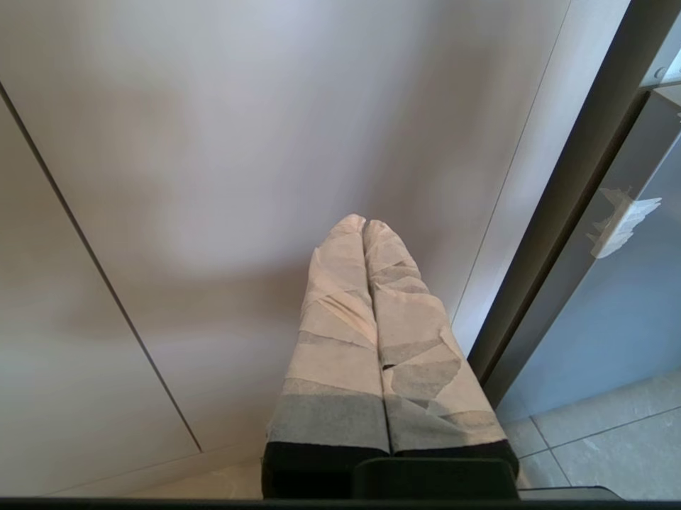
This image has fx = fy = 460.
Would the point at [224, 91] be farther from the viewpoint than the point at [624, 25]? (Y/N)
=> N
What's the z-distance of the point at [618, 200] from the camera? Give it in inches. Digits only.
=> 21
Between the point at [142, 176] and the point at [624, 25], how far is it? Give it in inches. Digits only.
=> 19
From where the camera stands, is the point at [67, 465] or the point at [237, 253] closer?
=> point at [237, 253]
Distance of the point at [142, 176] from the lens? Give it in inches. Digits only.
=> 15
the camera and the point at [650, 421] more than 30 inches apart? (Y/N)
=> Y
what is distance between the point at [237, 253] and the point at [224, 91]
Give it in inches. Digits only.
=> 7
